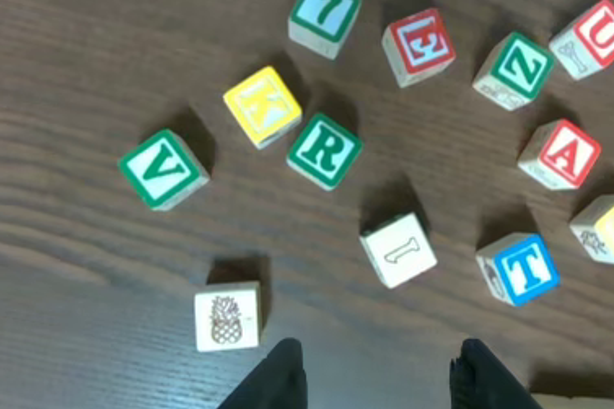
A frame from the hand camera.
Which object is farther from the gripper's fingertips in 3D space, the plain cube at pixel column 398, row 248 or the red-lettered cube at pixel column 561, row 152? Return JSON.
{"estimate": "red-lettered cube"}
Would the yellow-faced cube at pixel column 261, row 101 need to move right or left in this photo to end up aligned with the gripper? Return JSON.
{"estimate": "right"}
Picture-wise, does getting the yellow-faced cube at pixel column 261, row 101 to the plain cube at pixel column 398, row 248 require moving it down or up? Return JSON.
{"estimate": "down"}
Will moving the gripper forward by 0.5 meters undershoot the yellow-faced cube at pixel column 261, row 101 at the fingertips? Return JSON.
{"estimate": false}
